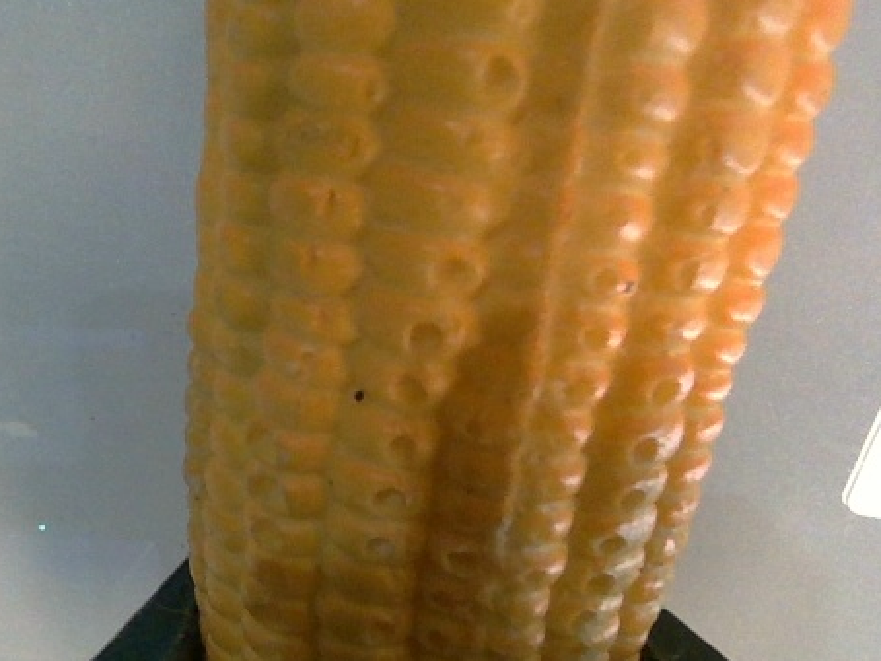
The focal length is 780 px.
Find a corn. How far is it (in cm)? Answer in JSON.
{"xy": [502, 156], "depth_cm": 5.2}
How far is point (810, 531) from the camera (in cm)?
11.0
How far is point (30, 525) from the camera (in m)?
0.113
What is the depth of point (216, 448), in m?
0.066
